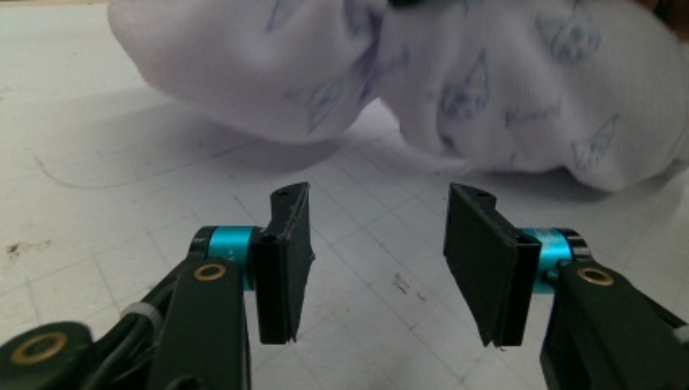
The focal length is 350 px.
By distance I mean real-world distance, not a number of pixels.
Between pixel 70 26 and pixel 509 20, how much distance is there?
29.8 cm

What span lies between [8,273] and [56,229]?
0.068 ft

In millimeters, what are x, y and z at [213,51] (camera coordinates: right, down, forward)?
(-52, -57, 139)

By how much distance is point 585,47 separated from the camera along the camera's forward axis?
0.499ft

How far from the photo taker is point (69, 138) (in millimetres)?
173

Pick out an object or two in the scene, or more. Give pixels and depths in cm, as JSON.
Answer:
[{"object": "towel", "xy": [502, 90], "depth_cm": 16.2}]

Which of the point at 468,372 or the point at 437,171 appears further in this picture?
the point at 437,171

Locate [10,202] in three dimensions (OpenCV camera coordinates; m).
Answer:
(-0.135, 0.003, 0.142)

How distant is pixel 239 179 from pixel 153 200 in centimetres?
3.9

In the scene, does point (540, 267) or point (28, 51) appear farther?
point (28, 51)

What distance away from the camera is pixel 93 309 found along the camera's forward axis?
118mm

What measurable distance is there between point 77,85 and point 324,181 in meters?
0.160

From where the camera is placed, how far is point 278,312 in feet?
0.238

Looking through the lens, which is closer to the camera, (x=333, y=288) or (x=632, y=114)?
(x=333, y=288)

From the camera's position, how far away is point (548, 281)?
0.076 m

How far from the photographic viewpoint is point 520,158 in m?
0.185

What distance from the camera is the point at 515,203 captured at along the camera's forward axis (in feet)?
0.656

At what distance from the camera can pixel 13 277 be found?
121mm
